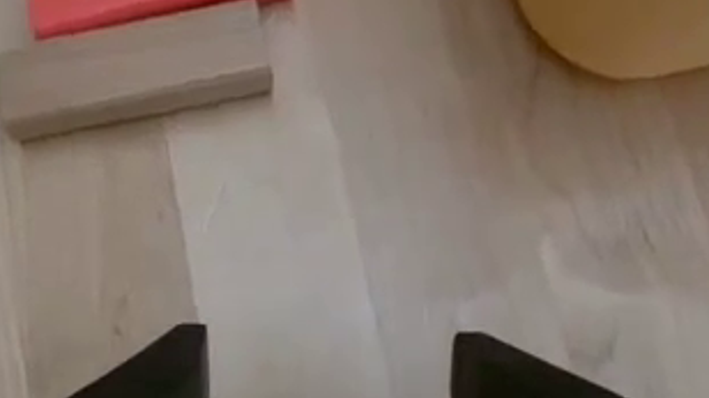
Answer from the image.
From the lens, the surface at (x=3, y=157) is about 20.4 centimetres away.
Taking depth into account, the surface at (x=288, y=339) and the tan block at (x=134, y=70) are 8.6 centimetres apart.
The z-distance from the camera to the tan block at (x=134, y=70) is 20.5 centimetres.
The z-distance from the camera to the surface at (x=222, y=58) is 20.8 centimetres.
